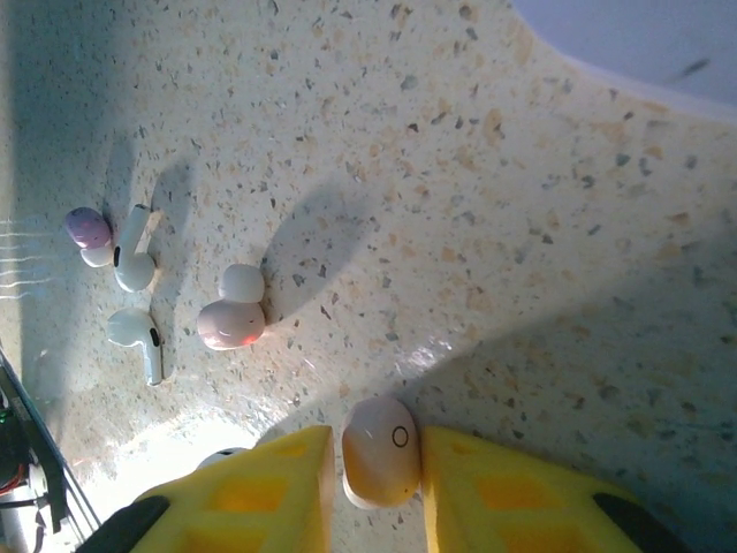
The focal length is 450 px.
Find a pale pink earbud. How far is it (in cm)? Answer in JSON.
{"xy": [380, 453], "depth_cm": 8.8}
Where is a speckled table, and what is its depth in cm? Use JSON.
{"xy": [484, 207], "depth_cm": 7.8}
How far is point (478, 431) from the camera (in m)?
0.085
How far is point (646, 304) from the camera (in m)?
0.063
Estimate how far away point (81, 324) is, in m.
0.256
